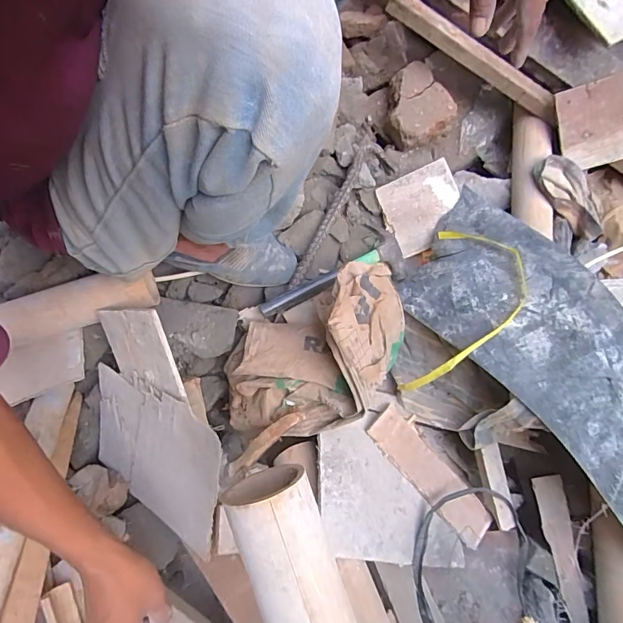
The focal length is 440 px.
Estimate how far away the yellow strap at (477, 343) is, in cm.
59.7
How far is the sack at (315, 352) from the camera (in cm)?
56.8
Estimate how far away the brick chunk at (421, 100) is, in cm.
73.8
